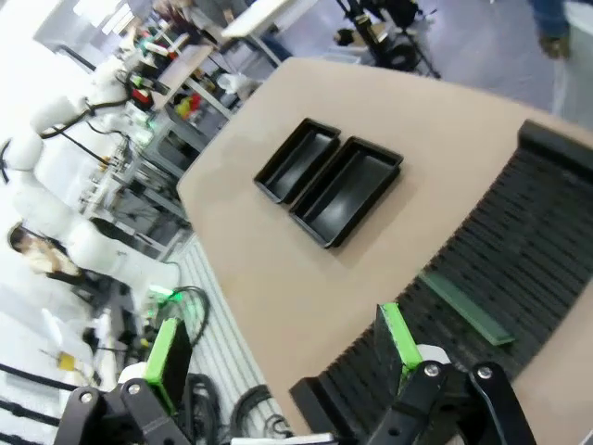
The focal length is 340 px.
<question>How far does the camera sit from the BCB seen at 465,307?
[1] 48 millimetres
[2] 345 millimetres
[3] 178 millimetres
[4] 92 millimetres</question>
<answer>2</answer>
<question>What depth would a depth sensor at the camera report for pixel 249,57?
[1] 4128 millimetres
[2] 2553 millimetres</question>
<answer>1</answer>
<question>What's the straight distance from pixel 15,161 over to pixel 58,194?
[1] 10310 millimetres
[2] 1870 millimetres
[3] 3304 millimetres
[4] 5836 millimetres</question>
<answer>2</answer>
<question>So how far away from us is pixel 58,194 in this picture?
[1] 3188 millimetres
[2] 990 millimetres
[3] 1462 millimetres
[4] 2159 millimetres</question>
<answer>4</answer>
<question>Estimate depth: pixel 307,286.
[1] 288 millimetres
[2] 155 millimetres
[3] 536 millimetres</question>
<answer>3</answer>
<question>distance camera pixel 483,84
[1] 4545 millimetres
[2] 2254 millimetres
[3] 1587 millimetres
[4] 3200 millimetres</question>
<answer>3</answer>
